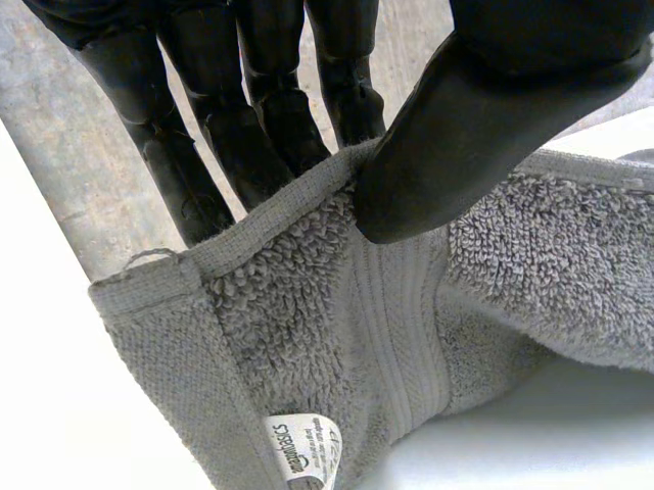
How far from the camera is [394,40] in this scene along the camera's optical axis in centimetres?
62.3

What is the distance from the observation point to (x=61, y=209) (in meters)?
0.573

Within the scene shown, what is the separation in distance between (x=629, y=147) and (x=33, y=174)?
2.849ft

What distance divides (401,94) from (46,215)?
0.555 m

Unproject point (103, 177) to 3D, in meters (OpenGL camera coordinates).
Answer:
(-0.324, 0.103, -0.575)

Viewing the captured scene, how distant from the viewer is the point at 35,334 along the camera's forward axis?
1.400ft

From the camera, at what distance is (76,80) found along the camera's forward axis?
0.534 meters

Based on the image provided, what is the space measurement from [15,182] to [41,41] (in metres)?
0.186

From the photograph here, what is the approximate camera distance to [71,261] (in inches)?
22.18

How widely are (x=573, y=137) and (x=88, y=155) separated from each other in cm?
80.7

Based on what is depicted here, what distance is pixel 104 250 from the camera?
1.976ft

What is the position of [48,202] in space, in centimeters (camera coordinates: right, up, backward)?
(-39.8, 6.5, -56.6)

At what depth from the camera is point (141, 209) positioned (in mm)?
600

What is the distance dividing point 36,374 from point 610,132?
903 mm

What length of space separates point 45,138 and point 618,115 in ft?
3.193

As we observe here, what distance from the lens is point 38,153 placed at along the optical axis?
547 millimetres

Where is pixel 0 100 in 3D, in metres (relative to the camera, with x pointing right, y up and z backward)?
(-0.428, 0.194, -0.520)

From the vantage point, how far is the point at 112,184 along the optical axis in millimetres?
580
